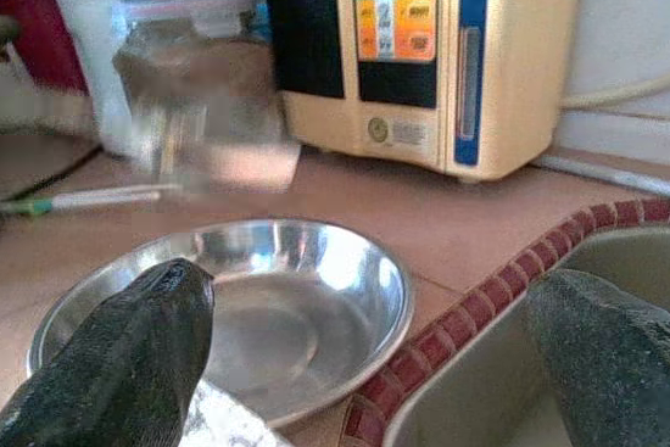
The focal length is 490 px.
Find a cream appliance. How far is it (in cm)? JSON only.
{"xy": [434, 73], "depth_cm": 32.6}
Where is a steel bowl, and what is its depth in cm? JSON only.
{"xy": [314, 308], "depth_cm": 25.6}
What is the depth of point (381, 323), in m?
0.22
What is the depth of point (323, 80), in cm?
39.6
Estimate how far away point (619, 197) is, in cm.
34.9
